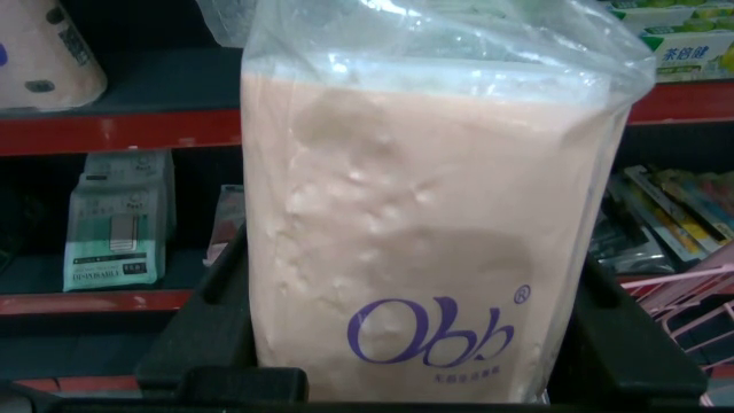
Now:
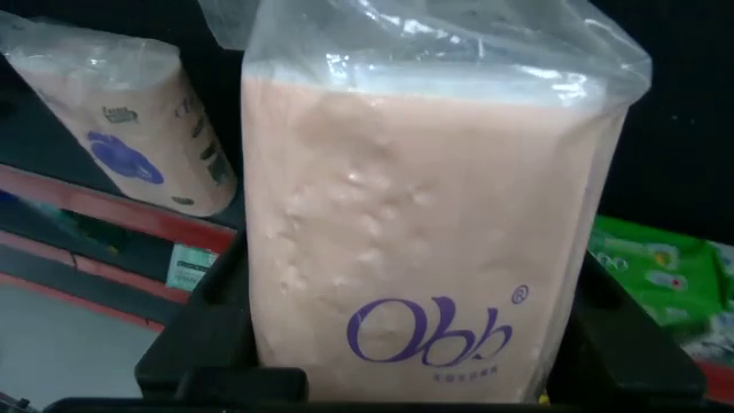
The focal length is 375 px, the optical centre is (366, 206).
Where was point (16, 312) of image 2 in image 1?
out of view
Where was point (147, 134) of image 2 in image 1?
out of view
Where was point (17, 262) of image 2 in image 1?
out of view
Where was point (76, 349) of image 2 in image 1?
out of view
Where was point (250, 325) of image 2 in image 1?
on the gripper
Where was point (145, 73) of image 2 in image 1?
out of view
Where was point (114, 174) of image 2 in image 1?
out of view
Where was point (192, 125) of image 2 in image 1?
out of view
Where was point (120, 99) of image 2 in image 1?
out of view
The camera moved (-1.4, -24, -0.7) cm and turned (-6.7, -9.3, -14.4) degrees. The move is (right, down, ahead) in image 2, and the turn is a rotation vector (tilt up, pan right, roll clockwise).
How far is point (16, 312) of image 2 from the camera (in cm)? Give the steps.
In image 1: out of view, so can't triangulate
Depth by eye: about 132.5 cm
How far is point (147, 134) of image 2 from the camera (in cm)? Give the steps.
In image 1: out of view, so can't triangulate
Depth by eye: about 34.1 cm
